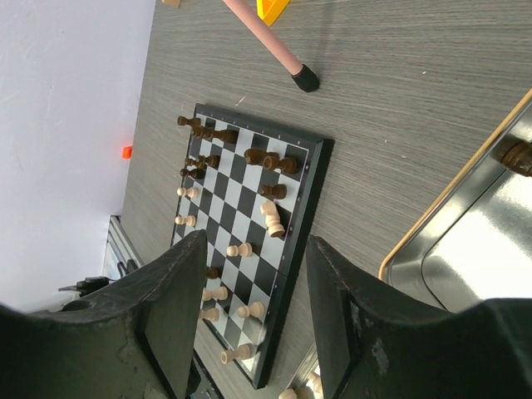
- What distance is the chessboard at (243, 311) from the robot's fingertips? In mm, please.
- About 269 mm.
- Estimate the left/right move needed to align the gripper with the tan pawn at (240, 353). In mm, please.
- Left: 20 mm.
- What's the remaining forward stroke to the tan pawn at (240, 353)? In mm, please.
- About 41 mm.
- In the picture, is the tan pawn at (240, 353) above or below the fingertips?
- Below.
